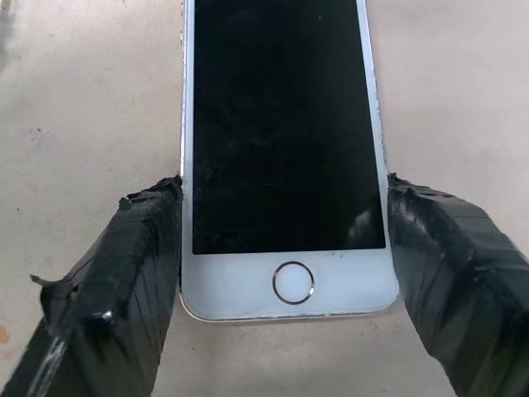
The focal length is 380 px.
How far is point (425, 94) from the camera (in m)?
0.12
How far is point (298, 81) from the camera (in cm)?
11.0
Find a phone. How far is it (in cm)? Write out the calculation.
Location: (282, 120)
Edges: (182, 129), (380, 129)
Size in pixels = 380 − 182 = 198 px
Actual size ≈ 5.6 cm
Distance from the camera = focal length × actual size ÷ size in pixels = 380 × 5.6 ÷ 198 = 10.7 cm
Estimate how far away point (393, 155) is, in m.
0.12
